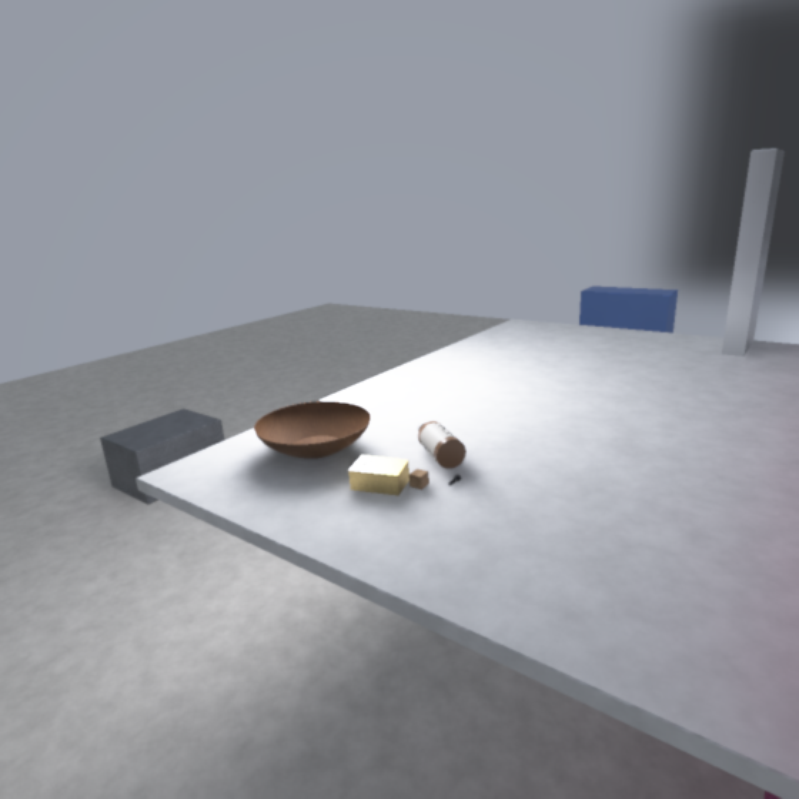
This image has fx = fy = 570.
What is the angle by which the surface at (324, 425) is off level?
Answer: 34°
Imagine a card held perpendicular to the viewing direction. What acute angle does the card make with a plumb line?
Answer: 20°
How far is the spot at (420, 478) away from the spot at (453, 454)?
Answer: 108mm
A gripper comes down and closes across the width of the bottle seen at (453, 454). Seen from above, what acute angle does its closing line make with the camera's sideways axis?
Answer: 17°
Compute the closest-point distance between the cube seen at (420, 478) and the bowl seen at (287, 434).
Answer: 156mm
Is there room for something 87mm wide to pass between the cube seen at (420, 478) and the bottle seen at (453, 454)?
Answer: no
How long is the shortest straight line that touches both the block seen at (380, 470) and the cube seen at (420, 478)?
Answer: 9mm
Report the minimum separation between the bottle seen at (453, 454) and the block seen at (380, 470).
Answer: 62mm
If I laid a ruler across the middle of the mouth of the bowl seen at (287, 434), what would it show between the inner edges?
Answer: 251mm
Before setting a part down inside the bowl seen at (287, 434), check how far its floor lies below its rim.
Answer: 62mm
